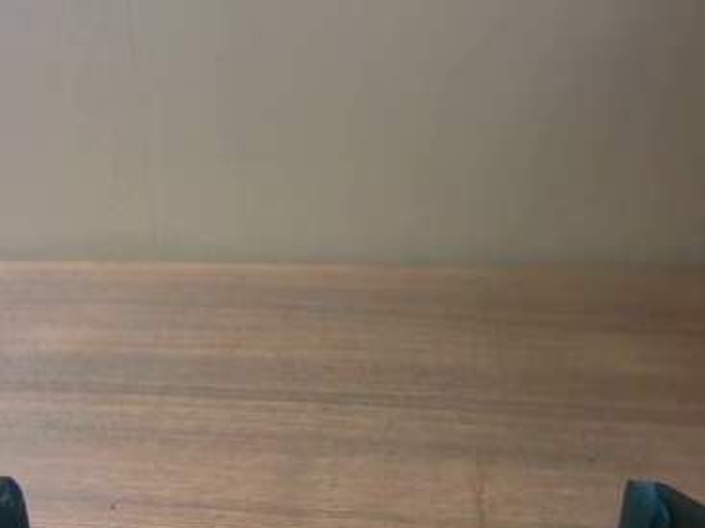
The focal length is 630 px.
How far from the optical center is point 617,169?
0.599 m

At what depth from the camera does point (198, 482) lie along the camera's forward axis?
1.156 feet

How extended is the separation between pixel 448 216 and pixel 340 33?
200 mm

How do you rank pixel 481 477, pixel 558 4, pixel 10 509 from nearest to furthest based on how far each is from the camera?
pixel 10 509, pixel 481 477, pixel 558 4

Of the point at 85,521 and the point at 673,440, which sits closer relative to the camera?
the point at 85,521

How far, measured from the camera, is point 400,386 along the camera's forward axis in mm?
439

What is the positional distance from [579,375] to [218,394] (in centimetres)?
25.8

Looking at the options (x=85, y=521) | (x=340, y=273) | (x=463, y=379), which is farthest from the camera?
(x=340, y=273)

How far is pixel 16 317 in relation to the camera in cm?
53.3

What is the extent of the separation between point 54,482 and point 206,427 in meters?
0.094

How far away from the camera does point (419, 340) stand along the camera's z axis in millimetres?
497

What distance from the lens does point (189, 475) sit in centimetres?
35.7

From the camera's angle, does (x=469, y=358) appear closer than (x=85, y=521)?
No

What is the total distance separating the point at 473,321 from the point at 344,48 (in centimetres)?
26.7

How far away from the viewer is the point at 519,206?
0.617m

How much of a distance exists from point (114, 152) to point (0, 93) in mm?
119

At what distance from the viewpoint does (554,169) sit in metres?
0.602

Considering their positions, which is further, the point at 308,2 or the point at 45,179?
the point at 45,179

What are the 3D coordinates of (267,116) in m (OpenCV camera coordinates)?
(-0.080, -0.139, 0.591)

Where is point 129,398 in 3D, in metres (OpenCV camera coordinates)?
(-0.156, 0.094, 0.426)

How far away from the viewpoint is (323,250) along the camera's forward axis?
0.643m

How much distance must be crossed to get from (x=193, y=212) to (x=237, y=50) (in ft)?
0.543

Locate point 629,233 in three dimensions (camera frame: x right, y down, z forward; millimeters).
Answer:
(272, -30, 623)
